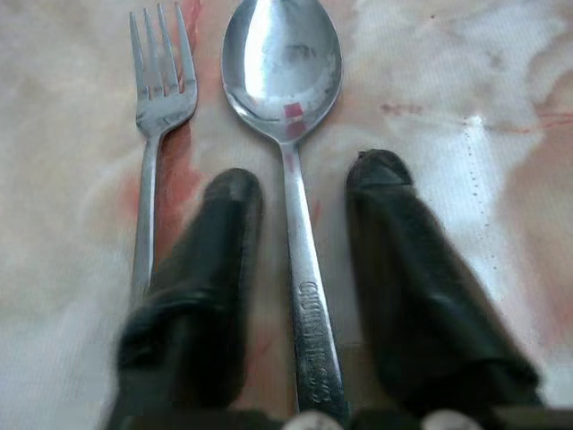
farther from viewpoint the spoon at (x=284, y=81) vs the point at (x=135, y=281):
spoon at (x=284, y=81)
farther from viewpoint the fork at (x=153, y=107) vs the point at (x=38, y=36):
point at (x=38, y=36)
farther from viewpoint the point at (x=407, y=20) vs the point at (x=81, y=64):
point at (x=81, y=64)
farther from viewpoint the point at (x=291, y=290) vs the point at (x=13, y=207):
point at (x=13, y=207)
